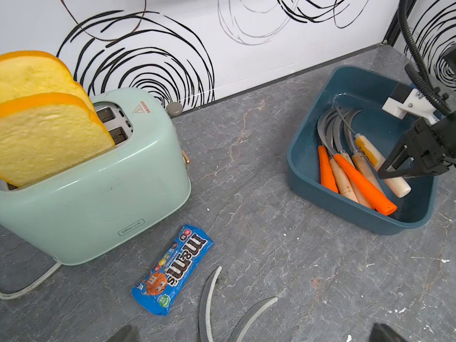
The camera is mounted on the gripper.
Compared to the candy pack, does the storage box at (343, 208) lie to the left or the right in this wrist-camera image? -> Right.
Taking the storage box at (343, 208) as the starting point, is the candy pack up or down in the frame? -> Down.
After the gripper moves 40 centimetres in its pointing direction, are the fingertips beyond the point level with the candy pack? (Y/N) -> Y.
